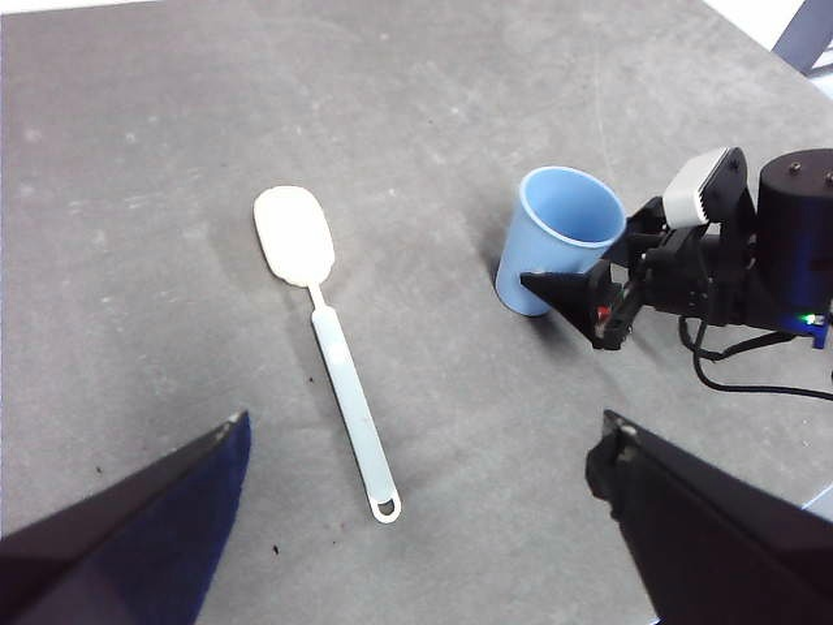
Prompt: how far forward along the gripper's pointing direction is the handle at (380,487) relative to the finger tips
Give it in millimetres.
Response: ~212 millimetres

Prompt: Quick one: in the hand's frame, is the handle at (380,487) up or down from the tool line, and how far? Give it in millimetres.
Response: down: 174 millimetres

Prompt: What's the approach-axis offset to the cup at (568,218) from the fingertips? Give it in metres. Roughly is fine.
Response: ~0.37 metres

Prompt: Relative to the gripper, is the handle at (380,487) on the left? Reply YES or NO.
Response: YES

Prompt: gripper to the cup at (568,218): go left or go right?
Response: right

